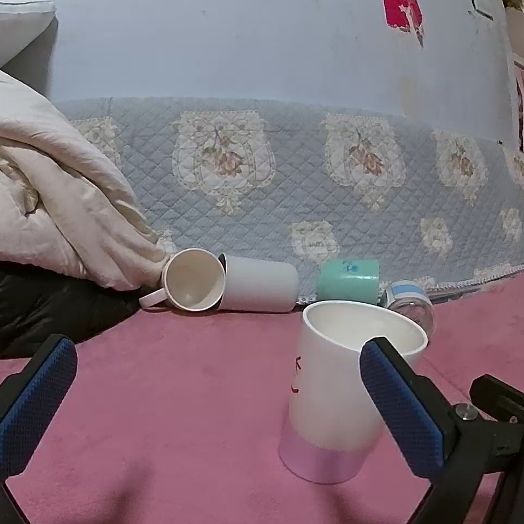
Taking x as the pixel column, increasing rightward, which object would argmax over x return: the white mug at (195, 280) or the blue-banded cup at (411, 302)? the blue-banded cup
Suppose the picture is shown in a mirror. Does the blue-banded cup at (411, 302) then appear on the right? no
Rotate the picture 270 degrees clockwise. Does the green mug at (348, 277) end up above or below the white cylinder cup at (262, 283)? above
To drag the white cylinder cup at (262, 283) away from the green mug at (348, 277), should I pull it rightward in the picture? no
